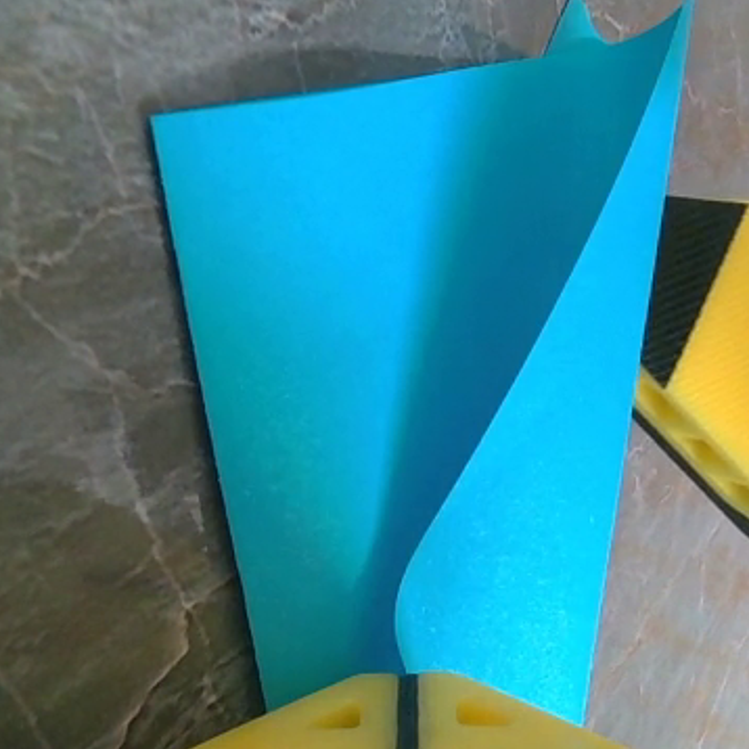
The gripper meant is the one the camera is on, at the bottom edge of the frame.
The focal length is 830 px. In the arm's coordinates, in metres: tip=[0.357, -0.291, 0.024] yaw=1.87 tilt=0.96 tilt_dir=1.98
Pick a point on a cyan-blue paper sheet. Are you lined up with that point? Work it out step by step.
Cyan-blue paper sheet: at (417, 254)
Going straight down, the gripper lands at: (333, 681)
Error right in the image: about 0.009 m
Error up in the image: about 0.051 m
Image right, in the arm's axes = (cos(yaw), sin(yaw)) = (cos(1.87), sin(1.87)) = (-0.295, 0.956)
Image up, in the arm's axes = (-sin(yaw), cos(yaw)) = (-0.956, -0.295)
Move = error right * image right + error up * image up = 0.009 * (-0.295, 0.956) + 0.051 * (-0.956, -0.295) = (-0.051, -0.006) m
New position = tip + move = (0.357, -0.291) + (-0.051, -0.006) = (0.306, -0.297) m
Length of the move = sqrt((-0.051)^2 + (-0.006)^2) = 0.051 m
Lined up (within 0.02 m)? 0.051 >= 0.02, so no
